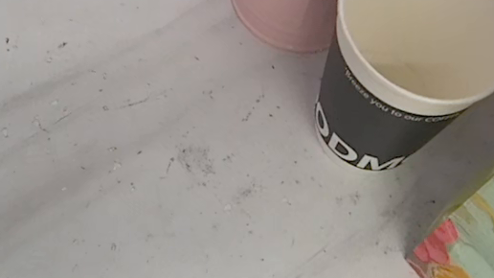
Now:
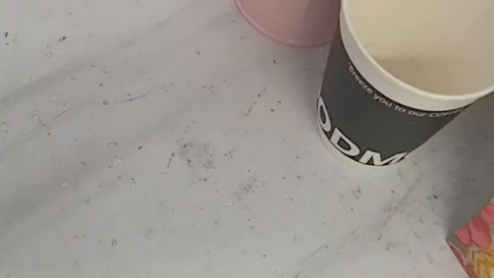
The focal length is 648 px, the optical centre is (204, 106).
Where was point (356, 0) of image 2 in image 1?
[352, 6]
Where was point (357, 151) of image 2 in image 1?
[355, 156]
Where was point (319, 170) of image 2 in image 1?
[317, 174]
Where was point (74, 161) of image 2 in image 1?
[73, 166]
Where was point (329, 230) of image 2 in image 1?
[327, 234]
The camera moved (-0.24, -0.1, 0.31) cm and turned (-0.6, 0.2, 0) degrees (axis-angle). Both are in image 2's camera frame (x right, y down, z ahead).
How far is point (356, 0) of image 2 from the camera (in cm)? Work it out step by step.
In image 1: (352, 6)
Lens distortion: small, but non-square pixels can throw off triangulation
Depth by eye ~ 33.6 cm
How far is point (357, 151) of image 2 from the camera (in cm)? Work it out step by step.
In image 1: (355, 156)
Lens distortion: small
Without the rotation = (355, 156) rotated by (0.6, -0.2, 0) degrees = (353, 149)
Disparity in x = 353 - 357 = -4 px, too small to triangulate
Depth by eye ~ 37.0 cm
